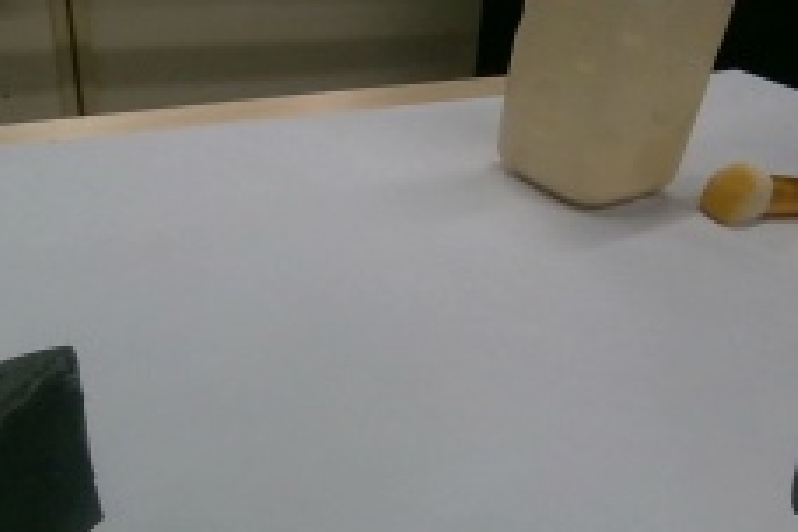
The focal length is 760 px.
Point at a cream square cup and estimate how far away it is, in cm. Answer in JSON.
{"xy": [614, 75], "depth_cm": 35.3}
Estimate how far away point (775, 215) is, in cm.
40.6
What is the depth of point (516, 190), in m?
0.41
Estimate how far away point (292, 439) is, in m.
0.23
